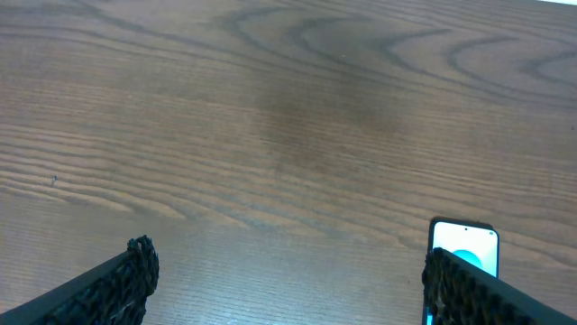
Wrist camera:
fingertips to the phone at pixel (465,237), forward component along the approach axis only? Measure in centimeters. Tell me briefly. 18.3 cm or so.
Which side would I find the phone at pixel (465,237) on relative to my fingers, left or right? Tell me briefly. Easy: right.
